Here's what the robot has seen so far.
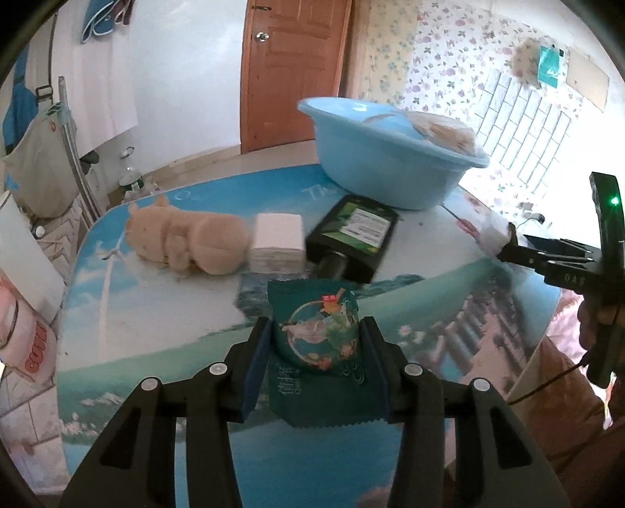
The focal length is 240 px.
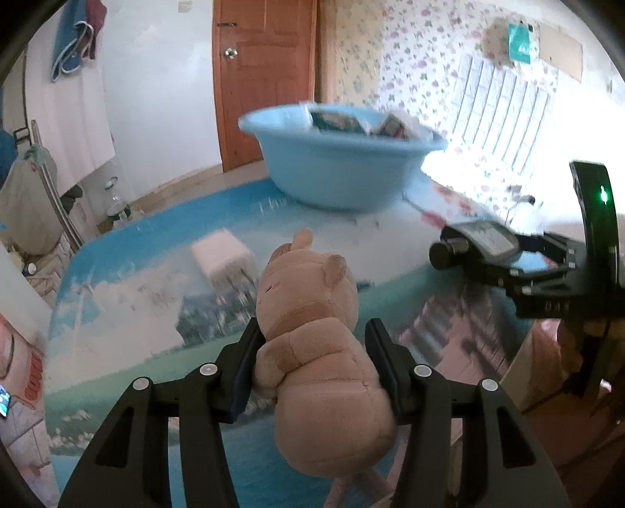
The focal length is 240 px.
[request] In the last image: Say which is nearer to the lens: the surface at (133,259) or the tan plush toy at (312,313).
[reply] It looks like the tan plush toy at (312,313) is nearer.
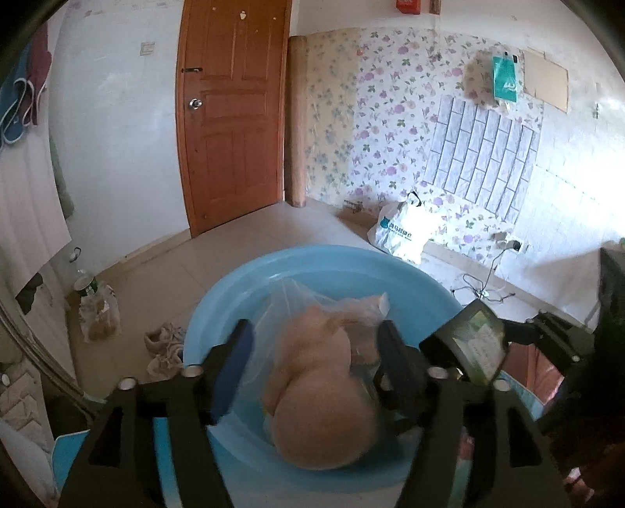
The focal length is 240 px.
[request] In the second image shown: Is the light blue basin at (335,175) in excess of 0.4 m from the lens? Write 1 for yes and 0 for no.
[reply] 0
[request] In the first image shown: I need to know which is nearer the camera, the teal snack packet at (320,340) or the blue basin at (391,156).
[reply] Should be the teal snack packet.
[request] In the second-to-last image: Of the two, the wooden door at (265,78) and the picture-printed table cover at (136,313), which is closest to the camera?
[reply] The picture-printed table cover is closer.
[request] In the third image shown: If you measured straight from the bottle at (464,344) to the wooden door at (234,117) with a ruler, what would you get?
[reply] They're about 1.675 m apart.
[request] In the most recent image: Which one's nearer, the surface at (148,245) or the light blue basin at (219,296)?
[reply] The light blue basin at (219,296) is nearer the lens.
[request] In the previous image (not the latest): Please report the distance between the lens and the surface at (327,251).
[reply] Roughly 0.215 m from the viewpoint.
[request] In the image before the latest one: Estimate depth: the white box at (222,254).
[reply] Somewhere near 0.172 m.
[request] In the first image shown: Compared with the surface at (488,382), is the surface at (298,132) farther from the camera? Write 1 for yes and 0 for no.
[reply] 1
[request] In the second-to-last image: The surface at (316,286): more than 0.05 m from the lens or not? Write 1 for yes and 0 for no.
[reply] 1
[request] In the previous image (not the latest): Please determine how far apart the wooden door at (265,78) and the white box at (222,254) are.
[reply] Looks like 1.749 m.
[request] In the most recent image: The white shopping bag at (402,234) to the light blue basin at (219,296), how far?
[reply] Around 1.283 m.
